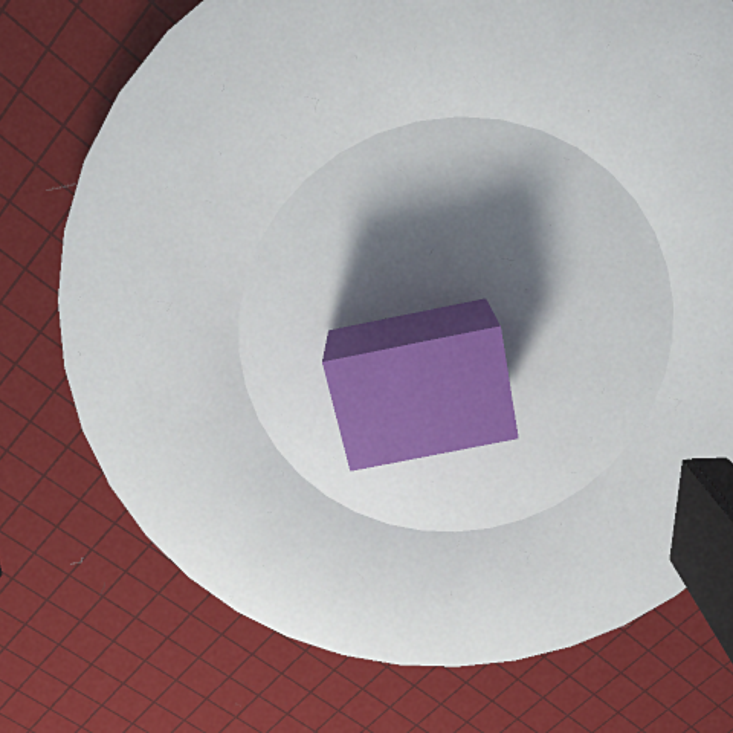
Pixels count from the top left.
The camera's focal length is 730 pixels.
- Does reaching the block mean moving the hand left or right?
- right
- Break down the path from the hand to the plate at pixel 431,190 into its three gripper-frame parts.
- 0.9 inches right; 1.3 inches up; 5.5 inches forward
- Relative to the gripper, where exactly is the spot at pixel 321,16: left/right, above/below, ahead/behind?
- 0.4 inches left; 3.3 inches up; 5.2 inches forward
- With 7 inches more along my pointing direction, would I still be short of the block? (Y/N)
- N
